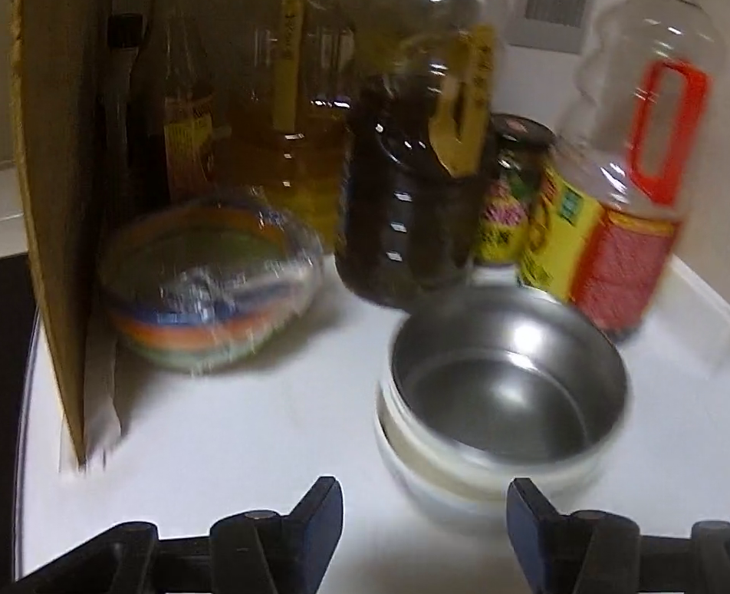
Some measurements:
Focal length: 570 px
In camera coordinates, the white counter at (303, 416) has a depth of 34.9 centimeters.
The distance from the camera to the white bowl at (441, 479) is 22.9 centimeters.
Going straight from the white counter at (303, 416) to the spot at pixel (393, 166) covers 17.2 centimeters.
